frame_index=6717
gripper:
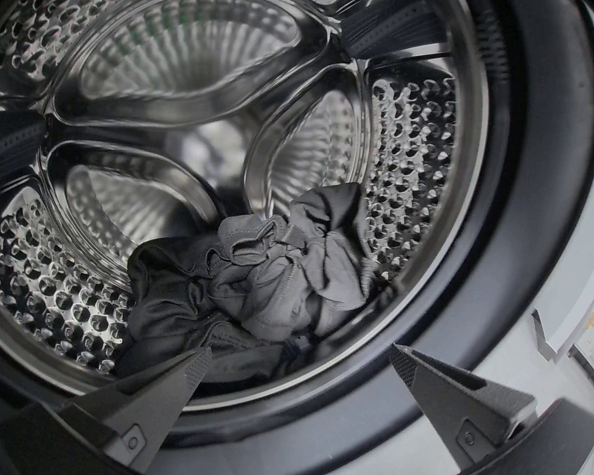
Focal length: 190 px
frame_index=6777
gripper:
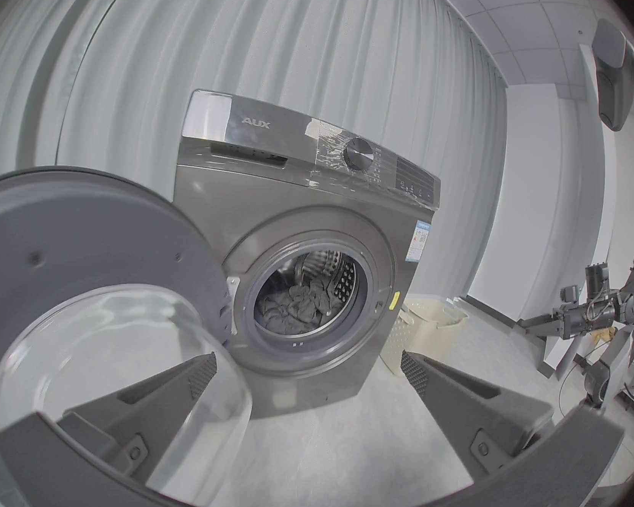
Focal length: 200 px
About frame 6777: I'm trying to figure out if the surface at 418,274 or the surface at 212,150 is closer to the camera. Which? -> the surface at 212,150
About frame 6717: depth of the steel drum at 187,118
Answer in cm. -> 17.7 cm
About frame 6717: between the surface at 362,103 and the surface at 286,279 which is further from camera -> the surface at 362,103
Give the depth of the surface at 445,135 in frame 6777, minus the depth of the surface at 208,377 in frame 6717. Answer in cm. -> 104.9 cm
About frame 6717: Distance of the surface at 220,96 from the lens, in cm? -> 17.8 cm
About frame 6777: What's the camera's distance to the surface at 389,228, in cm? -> 43.7 cm
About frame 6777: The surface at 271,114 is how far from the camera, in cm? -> 26.6 cm
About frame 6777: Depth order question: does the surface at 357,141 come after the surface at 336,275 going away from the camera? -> no
